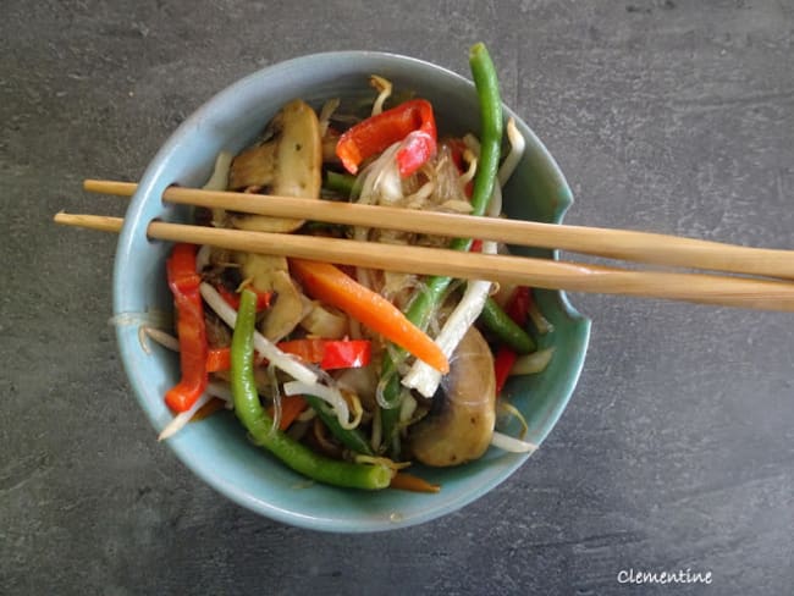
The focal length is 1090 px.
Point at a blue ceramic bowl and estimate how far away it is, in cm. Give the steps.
Location: (224, 432)
Edges: (282, 62), (374, 528)
Apparent span = √((374 − 282)² + (528 − 62)²) = 475 px
Physical span ≈ 15.2 cm
Distance = focal length × physical span / apparent span = 1090 × 15.2 / 475 = 34.9 cm
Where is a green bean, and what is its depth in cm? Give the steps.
Location: (480, 204)
Edges: (385, 442), (484, 47)
Apparent span = √((484 − 385)² + (442 − 47)²) = 407 px
Physical span ≈ 13.0 cm
Distance = focal length × physical span / apparent span = 1090 × 13.0 / 407 = 34.8 cm
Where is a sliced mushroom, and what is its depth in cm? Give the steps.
Location: (459, 409)
Edges: (439, 465), (484, 340)
Apparent span = √((484 − 439)² + (465 − 340)²) = 133 px
Physical span ≈ 4.3 cm
Distance = focal length × physical span / apparent span = 1090 × 4.3 / 133 = 35.2 cm
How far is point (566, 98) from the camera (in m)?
0.434
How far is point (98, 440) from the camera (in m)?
0.418
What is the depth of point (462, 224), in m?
0.333
